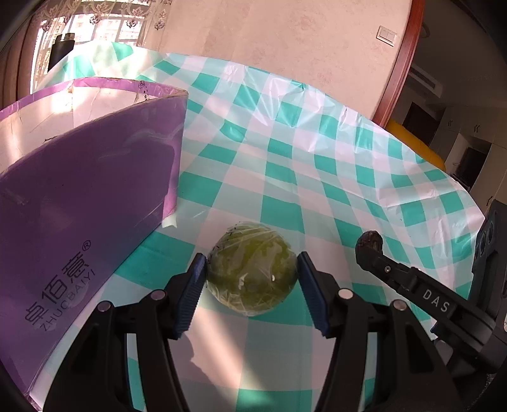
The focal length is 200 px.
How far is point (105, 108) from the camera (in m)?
0.172
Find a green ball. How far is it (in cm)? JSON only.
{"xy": [252, 273], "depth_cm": 9.4}
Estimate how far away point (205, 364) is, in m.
0.097
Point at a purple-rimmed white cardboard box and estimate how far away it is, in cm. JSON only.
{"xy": [90, 151], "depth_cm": 6.1}
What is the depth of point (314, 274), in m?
0.089
